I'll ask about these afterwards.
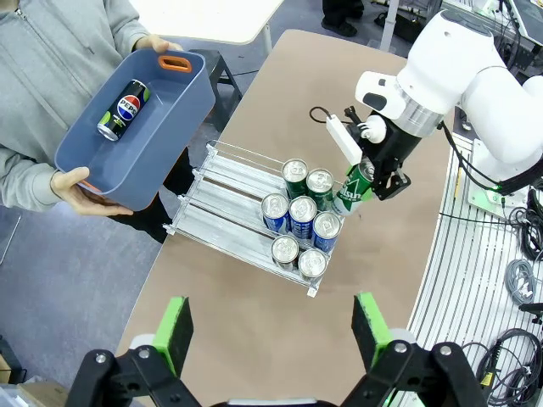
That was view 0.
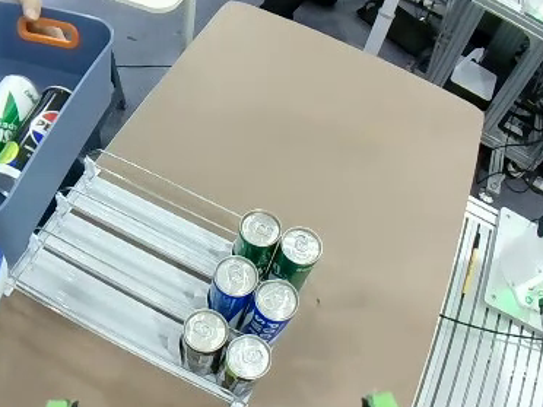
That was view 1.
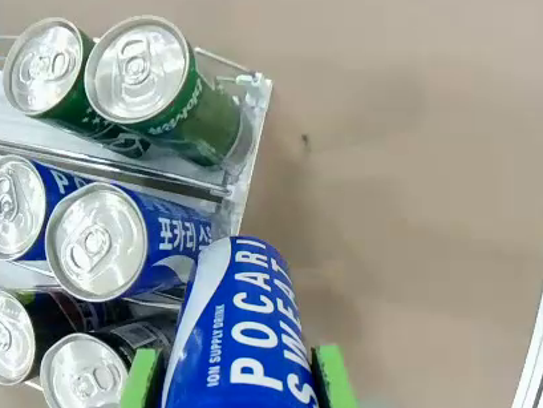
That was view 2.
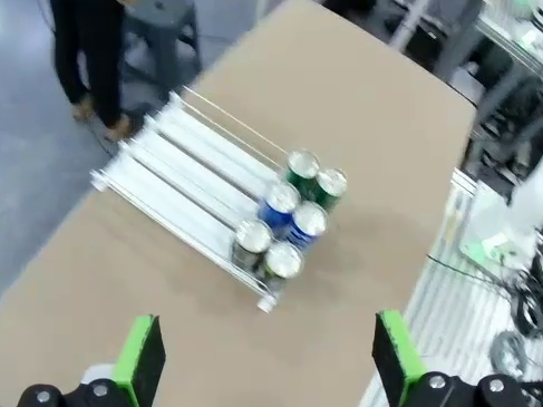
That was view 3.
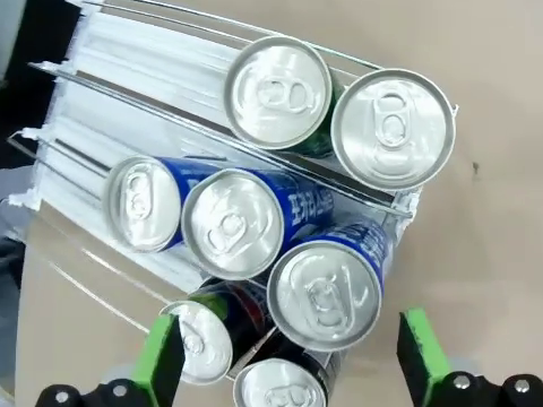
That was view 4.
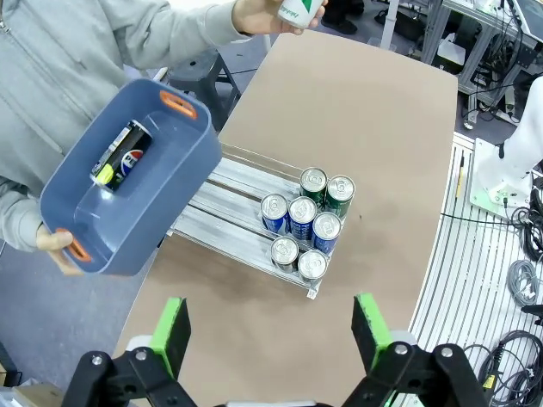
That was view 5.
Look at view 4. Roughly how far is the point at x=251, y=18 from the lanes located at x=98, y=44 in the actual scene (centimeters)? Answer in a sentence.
From the point at x=251, y=18 to the lanes located at x=98, y=44 it is 16.7 cm.
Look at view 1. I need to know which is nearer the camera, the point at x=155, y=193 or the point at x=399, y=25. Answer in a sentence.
Looking at the point at x=155, y=193 and the point at x=399, y=25, the camera sits closer to the point at x=155, y=193.
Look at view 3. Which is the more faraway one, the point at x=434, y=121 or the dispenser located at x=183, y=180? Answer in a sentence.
For the point at x=434, y=121 versus the dispenser located at x=183, y=180, the deeper object is the point at x=434, y=121.
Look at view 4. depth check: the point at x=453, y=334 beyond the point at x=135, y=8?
No.
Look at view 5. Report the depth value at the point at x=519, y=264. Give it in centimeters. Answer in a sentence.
The camera depth at the point at x=519, y=264 is 70.7 cm.
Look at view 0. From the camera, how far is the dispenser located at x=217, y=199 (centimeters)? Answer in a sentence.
The camera depth at the dispenser located at x=217, y=199 is 72.7 cm.
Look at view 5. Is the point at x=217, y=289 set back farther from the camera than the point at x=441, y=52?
No.
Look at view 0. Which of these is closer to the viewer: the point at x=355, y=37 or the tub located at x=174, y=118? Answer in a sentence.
Between the point at x=355, y=37 and the tub located at x=174, y=118, the one that comes first in depth is the tub located at x=174, y=118.
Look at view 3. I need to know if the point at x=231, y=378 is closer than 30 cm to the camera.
No.
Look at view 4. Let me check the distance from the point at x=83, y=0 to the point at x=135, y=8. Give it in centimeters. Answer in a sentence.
The point at x=83, y=0 and the point at x=135, y=8 sit about 6.4 cm from each other.
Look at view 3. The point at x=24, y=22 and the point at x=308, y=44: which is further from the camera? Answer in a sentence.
Ranking the point at x=24, y=22 and the point at x=308, y=44 by depth, the farther comes out as the point at x=24, y=22.
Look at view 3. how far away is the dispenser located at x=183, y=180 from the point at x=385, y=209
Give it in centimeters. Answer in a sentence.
Measured point to point, the point at x=385, y=209 and the dispenser located at x=183, y=180 are 40.6 cm apart.
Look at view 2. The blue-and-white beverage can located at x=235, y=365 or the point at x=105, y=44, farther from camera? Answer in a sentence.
Between the point at x=105, y=44 and the blue-and-white beverage can located at x=235, y=365, the one that lies farther from the camera is the point at x=105, y=44.
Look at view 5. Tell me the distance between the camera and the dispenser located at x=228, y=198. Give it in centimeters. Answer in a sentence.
Along the camera's viewing axis, the dispenser located at x=228, y=198 is 72.5 cm out.
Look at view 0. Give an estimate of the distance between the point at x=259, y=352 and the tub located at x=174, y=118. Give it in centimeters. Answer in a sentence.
The actual distance between the point at x=259, y=352 and the tub located at x=174, y=118 is close to 49.8 cm.
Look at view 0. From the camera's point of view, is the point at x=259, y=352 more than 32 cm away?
Yes.
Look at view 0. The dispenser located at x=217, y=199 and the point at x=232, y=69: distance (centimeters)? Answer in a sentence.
As the crow flies, the dispenser located at x=217, y=199 to the point at x=232, y=69 is 170.2 cm.
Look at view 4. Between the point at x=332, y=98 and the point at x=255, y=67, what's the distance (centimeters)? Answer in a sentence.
The 3D distance between the point at x=332, y=98 and the point at x=255, y=67 comes to 3.9 cm.
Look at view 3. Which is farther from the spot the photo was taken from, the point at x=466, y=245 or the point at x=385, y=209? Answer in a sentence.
Of the point at x=466, y=245 and the point at x=385, y=209, the one sitting further away is the point at x=466, y=245.
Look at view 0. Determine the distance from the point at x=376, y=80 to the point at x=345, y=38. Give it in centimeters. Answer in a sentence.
The point at x=345, y=38 lies at a distance from the point at x=376, y=80 of about 211.3 cm.
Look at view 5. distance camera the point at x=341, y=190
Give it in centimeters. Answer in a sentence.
The point at x=341, y=190 appears at a camera distance of 56.3 cm.
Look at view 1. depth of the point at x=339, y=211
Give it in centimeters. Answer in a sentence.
The camera sees the point at x=339, y=211 at a depth of 84.7 cm.
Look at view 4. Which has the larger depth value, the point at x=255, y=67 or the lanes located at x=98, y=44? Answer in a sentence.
Of the point at x=255, y=67 and the lanes located at x=98, y=44, the camera is farther from the lanes located at x=98, y=44.
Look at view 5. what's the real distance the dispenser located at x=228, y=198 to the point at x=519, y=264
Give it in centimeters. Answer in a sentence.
As the crow flies, the dispenser located at x=228, y=198 to the point at x=519, y=264 is 86.9 cm.
